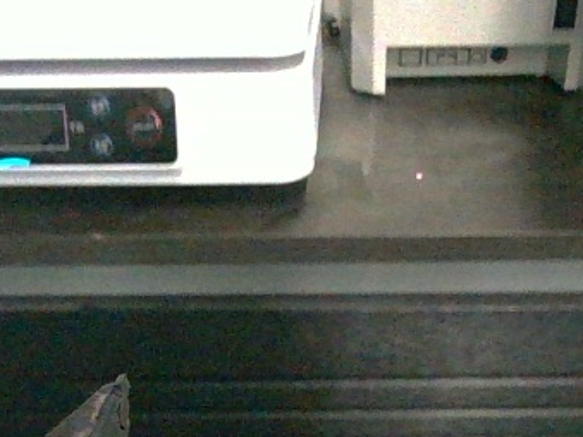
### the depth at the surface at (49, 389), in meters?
0.370 m

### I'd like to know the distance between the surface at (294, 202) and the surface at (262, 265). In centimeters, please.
4.2 cm

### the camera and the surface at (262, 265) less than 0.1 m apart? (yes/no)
no

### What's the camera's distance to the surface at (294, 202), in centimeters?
36.1 cm

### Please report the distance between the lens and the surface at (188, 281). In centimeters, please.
34.4 cm

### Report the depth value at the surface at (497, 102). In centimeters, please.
49.3 cm

